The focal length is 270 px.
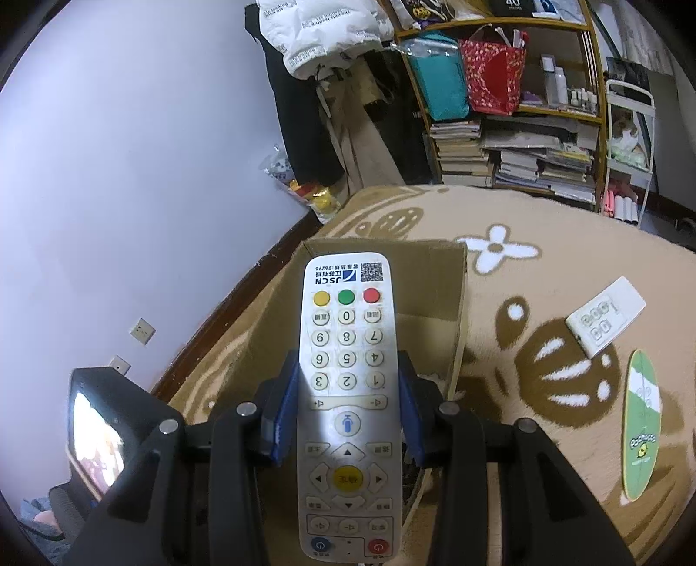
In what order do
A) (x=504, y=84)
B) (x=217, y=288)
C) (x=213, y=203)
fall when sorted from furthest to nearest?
(x=217, y=288) > (x=213, y=203) > (x=504, y=84)

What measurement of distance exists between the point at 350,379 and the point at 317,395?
0.048ft

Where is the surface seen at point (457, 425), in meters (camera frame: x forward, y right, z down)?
(0.066, 0.032, 0.039)

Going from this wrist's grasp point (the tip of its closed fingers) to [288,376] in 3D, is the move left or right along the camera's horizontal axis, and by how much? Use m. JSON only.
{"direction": "left", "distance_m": 0.023}

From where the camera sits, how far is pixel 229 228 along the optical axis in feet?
3.37

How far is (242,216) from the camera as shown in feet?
3.45

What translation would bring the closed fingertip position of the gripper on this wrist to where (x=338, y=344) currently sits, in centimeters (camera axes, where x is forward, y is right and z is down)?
(-1.8, -0.5, -1.3)

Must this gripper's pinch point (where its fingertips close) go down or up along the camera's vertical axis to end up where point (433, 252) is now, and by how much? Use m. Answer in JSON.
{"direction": "up", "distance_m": 0.063}

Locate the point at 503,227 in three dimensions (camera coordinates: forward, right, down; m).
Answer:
(0.311, 0.209, -0.082)

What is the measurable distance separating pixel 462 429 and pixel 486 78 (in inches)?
35.23

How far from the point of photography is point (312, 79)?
0.71 metres

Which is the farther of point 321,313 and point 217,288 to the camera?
point 217,288

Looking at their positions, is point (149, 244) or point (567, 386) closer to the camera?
point (567, 386)

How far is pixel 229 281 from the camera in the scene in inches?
43.41

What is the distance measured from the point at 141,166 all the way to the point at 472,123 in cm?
118.1

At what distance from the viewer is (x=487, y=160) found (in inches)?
31.81

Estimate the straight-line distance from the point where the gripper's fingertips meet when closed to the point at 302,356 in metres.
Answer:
0.03

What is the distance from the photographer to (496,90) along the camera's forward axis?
1.793 ft

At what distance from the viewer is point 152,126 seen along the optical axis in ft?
2.12

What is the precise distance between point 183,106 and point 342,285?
1.09 metres

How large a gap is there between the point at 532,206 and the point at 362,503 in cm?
41.4

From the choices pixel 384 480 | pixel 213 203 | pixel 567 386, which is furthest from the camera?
pixel 213 203

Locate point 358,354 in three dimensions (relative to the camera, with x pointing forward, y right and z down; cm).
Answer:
(10.8, 0.5, 2.7)

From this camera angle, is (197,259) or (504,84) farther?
(197,259)

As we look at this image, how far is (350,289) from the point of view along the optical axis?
122 mm

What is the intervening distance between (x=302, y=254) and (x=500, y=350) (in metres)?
0.20

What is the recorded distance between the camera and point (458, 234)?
1.096ft
